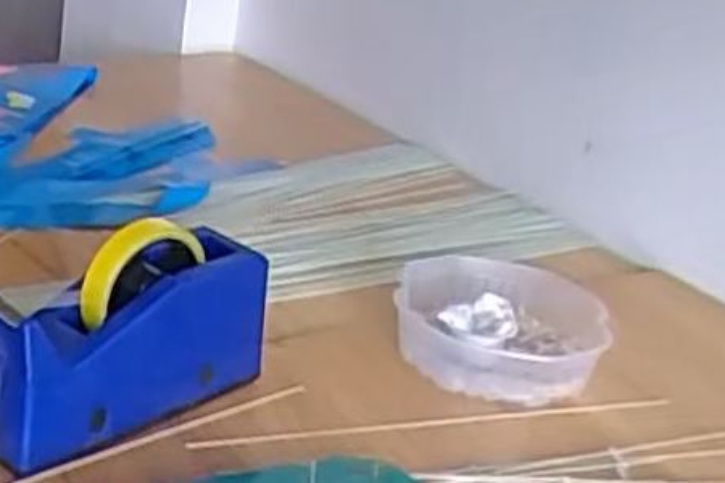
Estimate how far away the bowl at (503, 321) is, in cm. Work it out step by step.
Edge pixels: (393, 303), (612, 339)
Real size ≈ 16.9 cm
Apparent size = √((612 - 393)² + (339 - 303)²) = 222 px
Focal length ≈ 1120 px
Distance from the camera = focal length · real size / apparent size = 1120 · 16.9 / 222 = 85.3 cm
